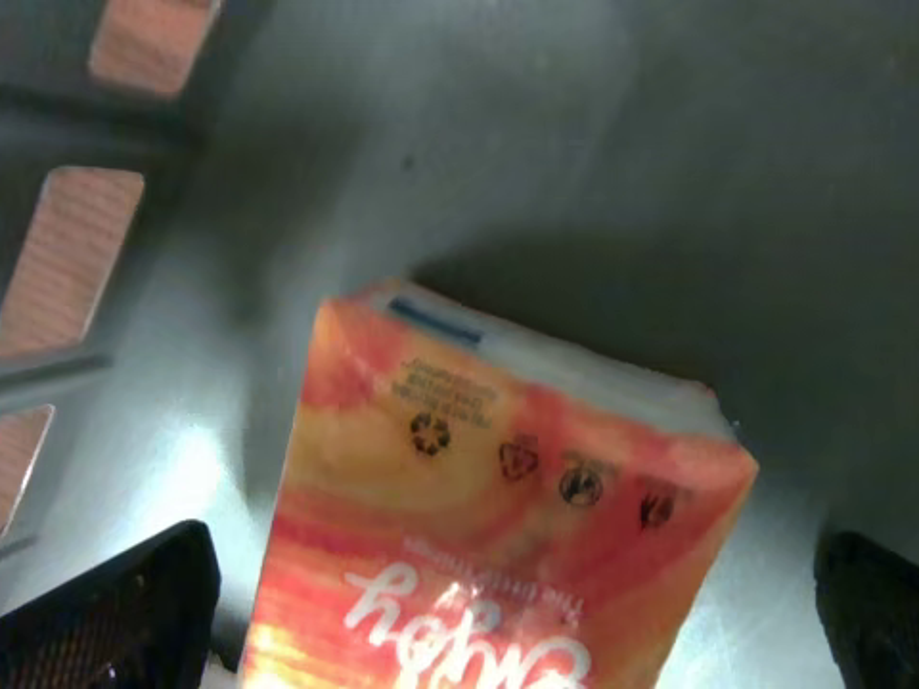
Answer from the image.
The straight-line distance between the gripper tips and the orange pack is 35 millimeters.
